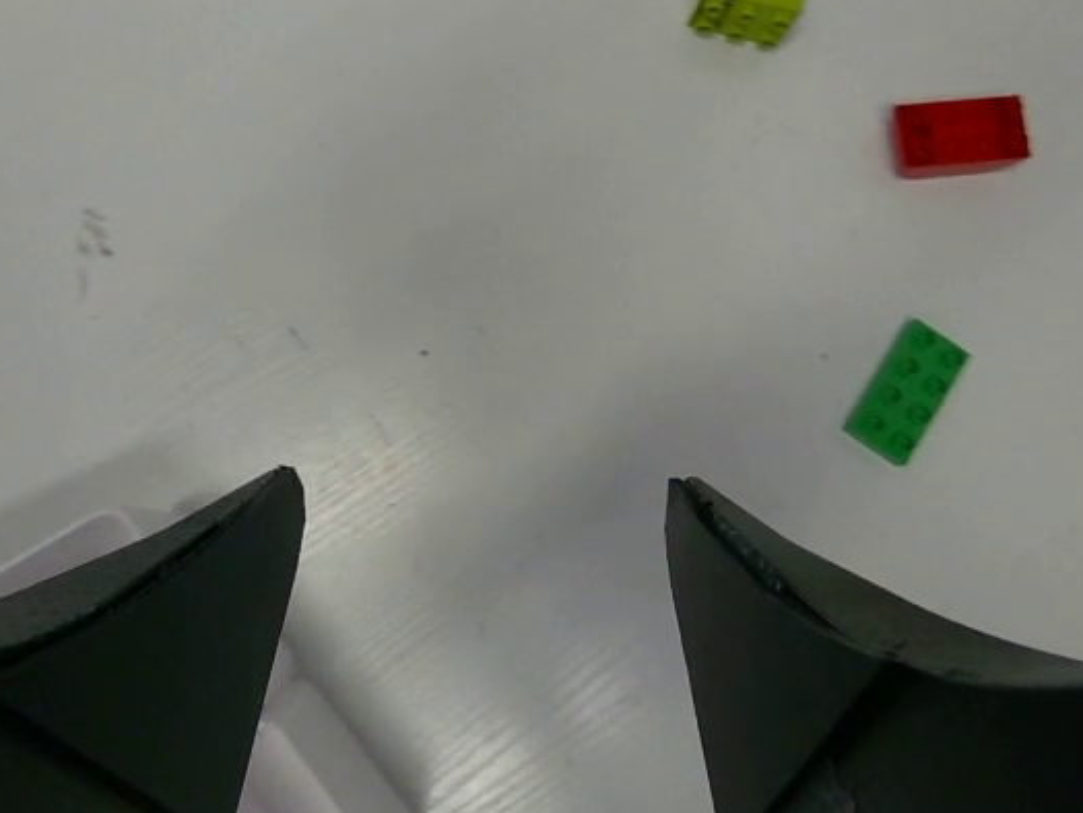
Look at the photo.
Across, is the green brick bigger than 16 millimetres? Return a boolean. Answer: true
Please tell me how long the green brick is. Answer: 64 millimetres
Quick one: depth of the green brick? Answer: 378 millimetres
